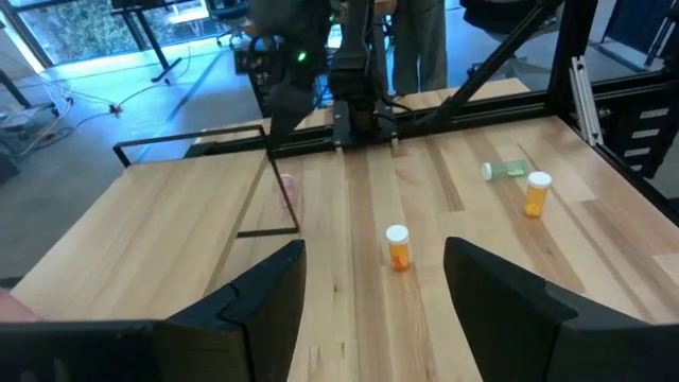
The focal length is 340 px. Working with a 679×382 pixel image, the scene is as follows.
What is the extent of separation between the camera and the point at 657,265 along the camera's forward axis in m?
0.384

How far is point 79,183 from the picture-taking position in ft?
7.865

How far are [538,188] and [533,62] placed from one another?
2541mm

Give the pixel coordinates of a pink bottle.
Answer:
(289, 190)

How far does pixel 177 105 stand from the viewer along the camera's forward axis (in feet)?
10.466

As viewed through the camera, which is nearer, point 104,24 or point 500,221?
point 500,221

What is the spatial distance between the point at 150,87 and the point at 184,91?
590 mm

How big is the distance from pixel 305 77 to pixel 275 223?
237 mm

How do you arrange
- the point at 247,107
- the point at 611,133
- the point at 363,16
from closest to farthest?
the point at 363,16, the point at 611,133, the point at 247,107

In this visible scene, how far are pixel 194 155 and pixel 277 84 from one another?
38.6 centimetres

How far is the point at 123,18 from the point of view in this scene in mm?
3862

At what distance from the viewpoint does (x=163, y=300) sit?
0.901ft

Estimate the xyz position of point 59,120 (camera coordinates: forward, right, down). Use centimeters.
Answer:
(338.3, -281.9, -73.6)

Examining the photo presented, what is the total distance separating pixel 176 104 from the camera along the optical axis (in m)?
3.218

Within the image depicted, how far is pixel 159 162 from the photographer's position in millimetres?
456

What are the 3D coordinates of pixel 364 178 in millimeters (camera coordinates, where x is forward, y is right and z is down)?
(596, 37, -27)

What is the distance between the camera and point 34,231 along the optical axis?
202.6 centimetres

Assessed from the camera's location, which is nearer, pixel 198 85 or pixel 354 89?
pixel 354 89
